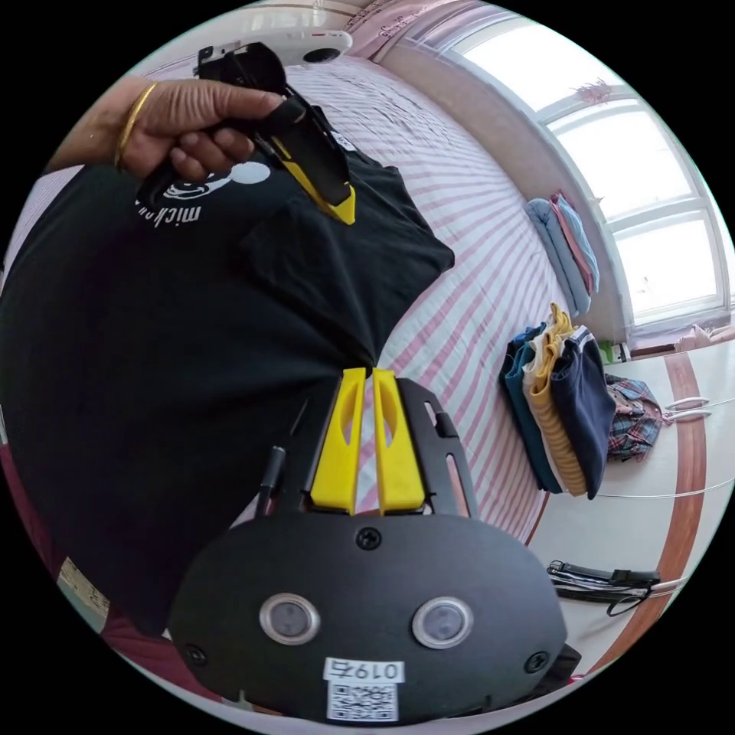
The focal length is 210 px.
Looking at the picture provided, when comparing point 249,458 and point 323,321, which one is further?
point 323,321

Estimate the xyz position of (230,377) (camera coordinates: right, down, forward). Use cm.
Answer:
(-8.9, 0.5, 11.9)

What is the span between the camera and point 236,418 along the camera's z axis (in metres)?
0.12

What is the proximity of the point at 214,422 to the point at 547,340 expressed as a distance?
39.2cm

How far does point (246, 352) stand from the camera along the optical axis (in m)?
0.13

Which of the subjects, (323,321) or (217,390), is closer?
(217,390)

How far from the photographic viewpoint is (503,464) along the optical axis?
25.0cm

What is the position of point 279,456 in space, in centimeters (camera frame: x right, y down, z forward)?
(-3.2, 3.1, 6.8)

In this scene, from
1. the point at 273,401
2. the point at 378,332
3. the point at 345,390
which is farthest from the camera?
the point at 378,332

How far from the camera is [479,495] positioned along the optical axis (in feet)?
0.71

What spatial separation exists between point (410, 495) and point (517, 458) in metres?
0.32

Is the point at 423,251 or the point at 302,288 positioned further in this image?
the point at 423,251

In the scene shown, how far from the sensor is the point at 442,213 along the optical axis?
0.856 ft

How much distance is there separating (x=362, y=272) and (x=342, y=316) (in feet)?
0.16

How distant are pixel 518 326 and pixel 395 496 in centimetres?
39.4

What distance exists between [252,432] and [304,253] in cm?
13.7

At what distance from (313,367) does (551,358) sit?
29.0cm

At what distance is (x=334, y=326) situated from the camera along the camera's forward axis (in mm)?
153

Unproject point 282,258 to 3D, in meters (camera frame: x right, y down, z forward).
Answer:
(-0.066, -0.084, 0.141)

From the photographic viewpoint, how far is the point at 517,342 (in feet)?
0.95

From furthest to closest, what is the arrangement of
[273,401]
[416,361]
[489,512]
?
1. [489,512]
2. [416,361]
3. [273,401]

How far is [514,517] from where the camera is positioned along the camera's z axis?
0.832 feet

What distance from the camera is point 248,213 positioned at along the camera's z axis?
131 millimetres
